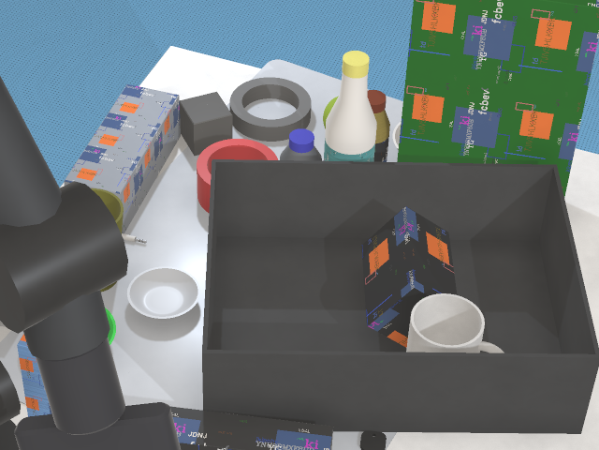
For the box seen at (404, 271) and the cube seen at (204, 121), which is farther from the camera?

The cube

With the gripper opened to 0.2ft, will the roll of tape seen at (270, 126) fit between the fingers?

No

